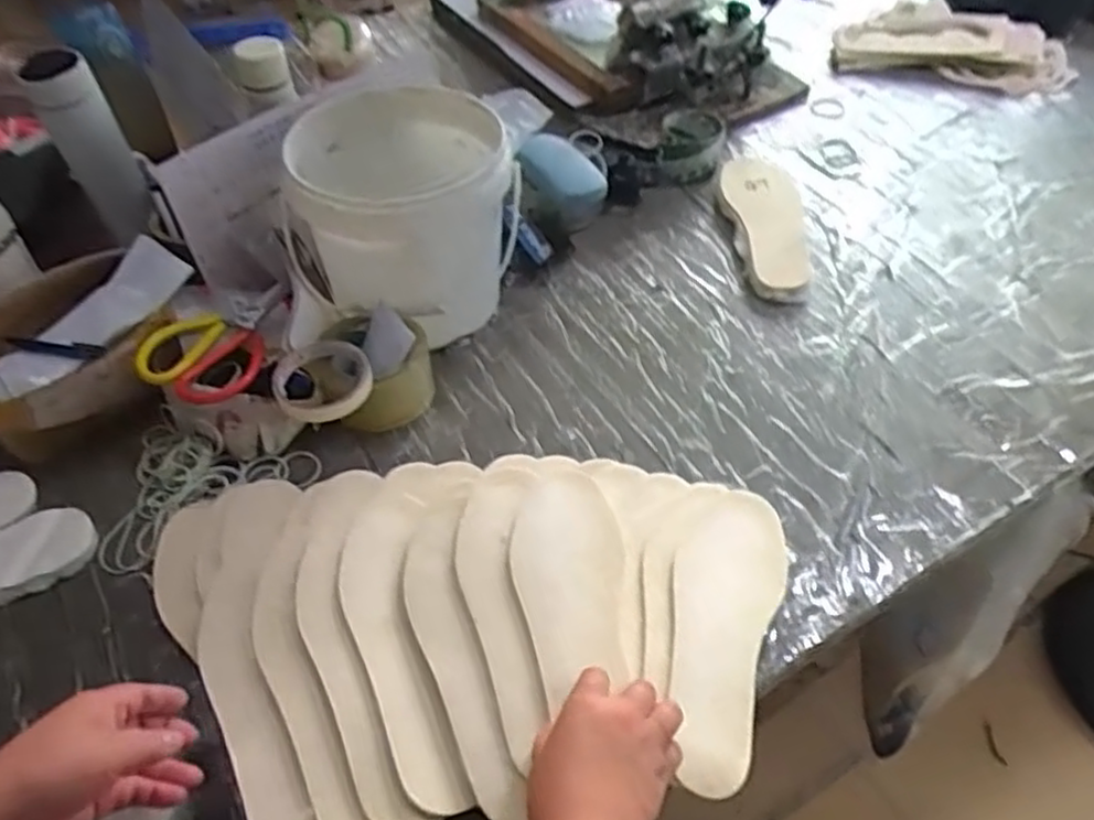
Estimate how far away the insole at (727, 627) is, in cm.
62.5
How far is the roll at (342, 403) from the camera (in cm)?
73.4
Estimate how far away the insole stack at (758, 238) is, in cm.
99.3
